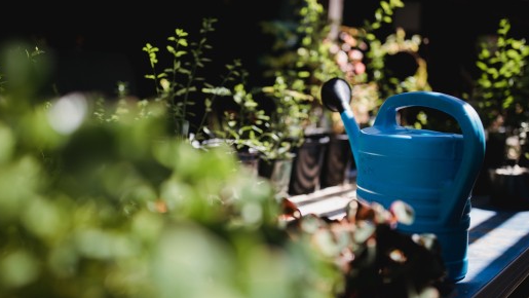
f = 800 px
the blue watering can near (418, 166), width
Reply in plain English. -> Approximately 0.24 m.
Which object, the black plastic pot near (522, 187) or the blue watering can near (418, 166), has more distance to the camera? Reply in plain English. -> The black plastic pot is deeper.
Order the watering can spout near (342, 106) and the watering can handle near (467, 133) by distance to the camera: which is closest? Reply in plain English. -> That's the watering can handle.
